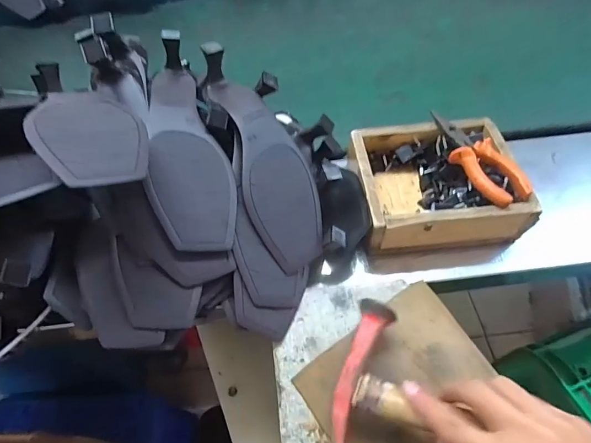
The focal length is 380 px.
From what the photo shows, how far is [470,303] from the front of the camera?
47.25 inches

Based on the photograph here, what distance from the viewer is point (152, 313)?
1.082 ft

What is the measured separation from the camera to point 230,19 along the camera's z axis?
85.7 cm

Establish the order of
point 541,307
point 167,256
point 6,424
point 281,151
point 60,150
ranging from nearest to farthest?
point 60,150, point 167,256, point 281,151, point 6,424, point 541,307

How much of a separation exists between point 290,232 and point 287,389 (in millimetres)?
149

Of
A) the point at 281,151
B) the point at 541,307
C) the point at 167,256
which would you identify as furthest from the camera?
the point at 541,307

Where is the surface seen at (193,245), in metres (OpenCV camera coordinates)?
(-0.093, 0.022, 0.342)

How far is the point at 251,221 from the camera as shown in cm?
37.2

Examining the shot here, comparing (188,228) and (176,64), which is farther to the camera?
(176,64)

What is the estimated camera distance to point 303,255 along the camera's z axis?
1.305 feet

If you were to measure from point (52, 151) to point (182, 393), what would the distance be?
917mm

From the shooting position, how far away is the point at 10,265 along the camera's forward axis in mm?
299

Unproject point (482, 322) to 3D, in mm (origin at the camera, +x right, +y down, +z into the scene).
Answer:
(591, 320, 1219)

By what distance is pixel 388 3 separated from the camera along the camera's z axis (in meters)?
0.803

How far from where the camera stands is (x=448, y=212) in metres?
0.413

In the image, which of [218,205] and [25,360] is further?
[25,360]

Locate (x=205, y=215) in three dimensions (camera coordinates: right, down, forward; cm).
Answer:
(-8.3, -0.5, 35.0)

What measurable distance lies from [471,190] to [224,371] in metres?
0.379

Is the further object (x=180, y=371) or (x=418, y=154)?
(x=180, y=371)

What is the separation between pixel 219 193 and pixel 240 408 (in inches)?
11.20

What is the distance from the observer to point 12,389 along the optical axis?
2.681ft

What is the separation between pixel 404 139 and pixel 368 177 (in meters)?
0.090

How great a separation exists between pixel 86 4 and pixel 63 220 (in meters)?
0.732
